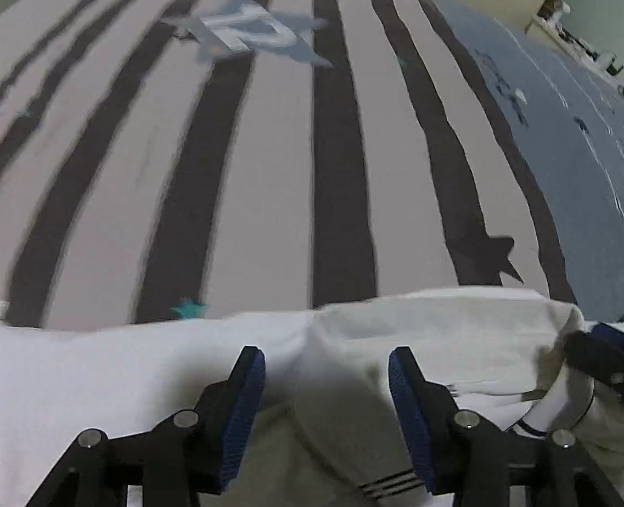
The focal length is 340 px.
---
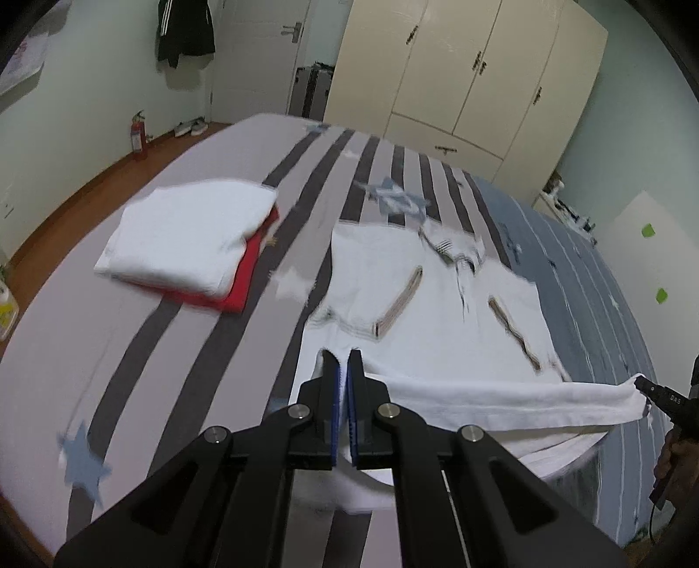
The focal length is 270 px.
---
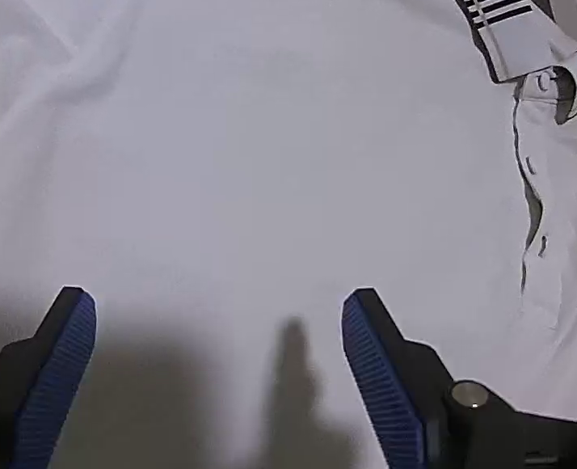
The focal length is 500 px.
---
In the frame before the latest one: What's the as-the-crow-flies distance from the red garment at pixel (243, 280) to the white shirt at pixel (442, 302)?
roughly 31.8 centimeters
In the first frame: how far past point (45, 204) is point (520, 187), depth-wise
roughly 11.2 centimeters
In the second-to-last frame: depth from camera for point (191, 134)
roughly 172.1 centimeters
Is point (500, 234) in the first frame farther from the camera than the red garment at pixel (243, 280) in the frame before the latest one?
nope
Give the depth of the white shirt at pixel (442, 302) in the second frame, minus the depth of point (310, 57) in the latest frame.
22.4 centimeters
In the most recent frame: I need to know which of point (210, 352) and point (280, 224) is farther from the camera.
point (280, 224)
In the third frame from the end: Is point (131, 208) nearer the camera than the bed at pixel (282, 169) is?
yep
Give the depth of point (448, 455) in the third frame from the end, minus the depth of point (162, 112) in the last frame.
-11.1 centimeters
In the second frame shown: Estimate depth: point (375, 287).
roughly 41.9 centimeters
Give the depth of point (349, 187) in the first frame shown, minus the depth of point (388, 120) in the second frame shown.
-110.3 centimeters
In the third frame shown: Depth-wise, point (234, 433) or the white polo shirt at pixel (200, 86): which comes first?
point (234, 433)
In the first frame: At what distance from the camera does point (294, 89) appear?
roughly 31.6 centimeters
